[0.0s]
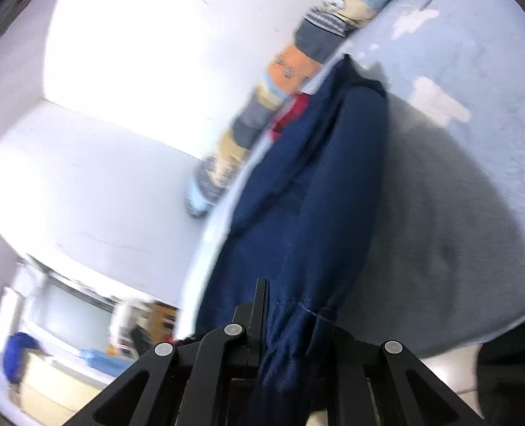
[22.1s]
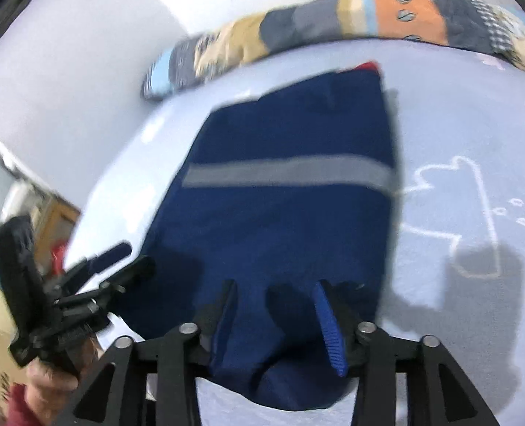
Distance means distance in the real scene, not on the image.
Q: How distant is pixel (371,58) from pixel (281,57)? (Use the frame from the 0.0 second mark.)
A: 445mm
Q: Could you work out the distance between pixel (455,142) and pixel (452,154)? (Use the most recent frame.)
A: 23mm
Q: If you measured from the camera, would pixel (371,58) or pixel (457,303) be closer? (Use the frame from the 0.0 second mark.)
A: pixel (457,303)
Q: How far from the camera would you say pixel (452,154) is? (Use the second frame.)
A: 154mm
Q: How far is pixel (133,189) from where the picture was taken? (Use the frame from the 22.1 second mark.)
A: 417mm
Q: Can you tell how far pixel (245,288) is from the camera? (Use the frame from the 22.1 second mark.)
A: 150mm
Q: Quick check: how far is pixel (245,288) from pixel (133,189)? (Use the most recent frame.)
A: 384mm
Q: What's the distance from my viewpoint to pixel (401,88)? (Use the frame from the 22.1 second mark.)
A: 234mm
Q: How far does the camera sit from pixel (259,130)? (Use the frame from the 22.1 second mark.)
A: 218mm
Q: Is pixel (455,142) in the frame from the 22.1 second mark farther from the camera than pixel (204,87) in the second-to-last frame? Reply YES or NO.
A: NO
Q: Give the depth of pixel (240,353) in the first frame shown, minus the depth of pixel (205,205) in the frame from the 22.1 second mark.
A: -135mm
